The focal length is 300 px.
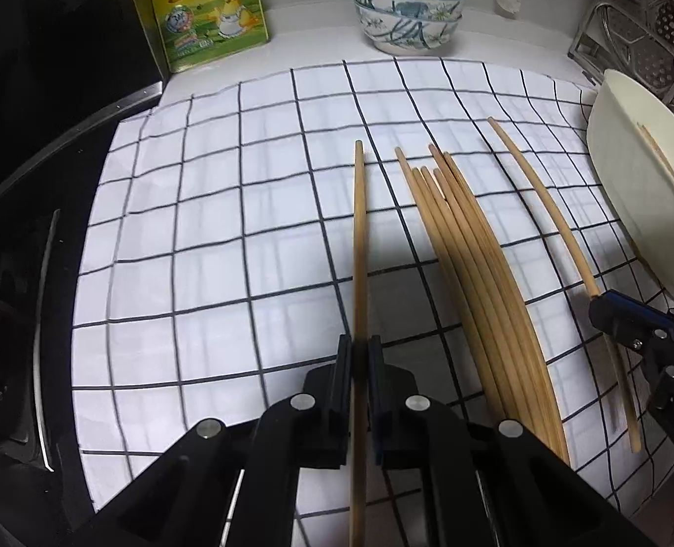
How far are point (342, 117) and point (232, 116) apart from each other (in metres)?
0.090

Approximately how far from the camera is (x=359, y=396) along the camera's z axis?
4.55 inches

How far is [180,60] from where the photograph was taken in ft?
0.853

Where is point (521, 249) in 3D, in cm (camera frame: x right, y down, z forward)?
(11.8, -1.5, 16.8)

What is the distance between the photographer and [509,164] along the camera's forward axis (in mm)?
196

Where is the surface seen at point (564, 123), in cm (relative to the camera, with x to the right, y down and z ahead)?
(24.3, -16.4, 22.6)

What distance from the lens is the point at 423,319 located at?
0.153 meters

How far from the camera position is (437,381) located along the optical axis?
0.140m

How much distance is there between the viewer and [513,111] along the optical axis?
224 mm

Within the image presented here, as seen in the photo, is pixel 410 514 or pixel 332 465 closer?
pixel 332 465

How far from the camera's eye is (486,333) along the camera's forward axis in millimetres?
146

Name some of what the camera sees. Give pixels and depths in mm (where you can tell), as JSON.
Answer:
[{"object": "yellow-green seasoning pouch", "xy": [209, 8]}, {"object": "black grid", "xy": [202, 244], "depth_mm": 171}]

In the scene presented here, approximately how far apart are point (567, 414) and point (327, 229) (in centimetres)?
18.5

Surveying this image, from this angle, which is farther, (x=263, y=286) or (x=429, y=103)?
(x=429, y=103)

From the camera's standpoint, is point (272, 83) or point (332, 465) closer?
point (332, 465)

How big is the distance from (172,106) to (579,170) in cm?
38.0

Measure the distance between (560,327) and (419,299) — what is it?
0.096 metres

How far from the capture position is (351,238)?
172 millimetres
